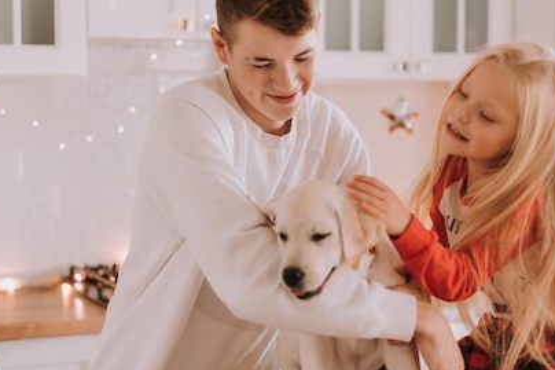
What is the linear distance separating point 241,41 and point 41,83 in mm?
1886

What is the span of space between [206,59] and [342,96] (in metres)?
0.50

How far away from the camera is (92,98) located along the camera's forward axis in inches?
132

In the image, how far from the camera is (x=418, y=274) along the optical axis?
1.47m

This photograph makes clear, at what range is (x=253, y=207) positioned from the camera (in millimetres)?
1462

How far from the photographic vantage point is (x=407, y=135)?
3791mm

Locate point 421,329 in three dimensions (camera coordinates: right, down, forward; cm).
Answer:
(19, 19, 143)

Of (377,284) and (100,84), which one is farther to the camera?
(100,84)

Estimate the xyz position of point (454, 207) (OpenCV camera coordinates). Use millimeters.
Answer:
(269, 33, 1664)

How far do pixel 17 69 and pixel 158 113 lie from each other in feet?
4.94

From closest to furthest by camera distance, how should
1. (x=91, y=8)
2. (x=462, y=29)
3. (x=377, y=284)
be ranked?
(x=377, y=284) → (x=91, y=8) → (x=462, y=29)

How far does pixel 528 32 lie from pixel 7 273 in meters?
1.81

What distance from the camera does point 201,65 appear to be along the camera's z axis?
11.4 feet

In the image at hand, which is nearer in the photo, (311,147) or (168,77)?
(311,147)

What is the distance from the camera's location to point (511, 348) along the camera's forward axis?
152 centimetres

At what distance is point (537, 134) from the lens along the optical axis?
154cm

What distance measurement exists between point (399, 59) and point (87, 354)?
1342 millimetres

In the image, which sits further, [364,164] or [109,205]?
[109,205]

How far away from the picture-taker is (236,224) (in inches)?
56.5

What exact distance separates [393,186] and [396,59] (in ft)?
1.77

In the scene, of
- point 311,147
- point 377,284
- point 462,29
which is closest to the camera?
point 377,284

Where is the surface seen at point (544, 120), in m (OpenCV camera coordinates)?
(0.38, -0.09, 1.55)

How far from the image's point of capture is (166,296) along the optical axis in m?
1.57
